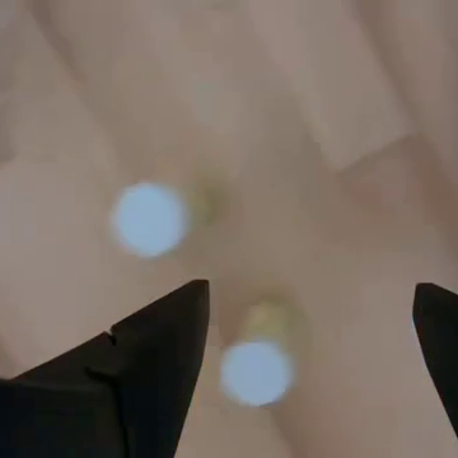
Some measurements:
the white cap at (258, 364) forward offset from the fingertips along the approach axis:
2.8 cm
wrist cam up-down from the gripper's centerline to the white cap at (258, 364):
down by 4.0 cm
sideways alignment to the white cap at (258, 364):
left by 1.9 cm
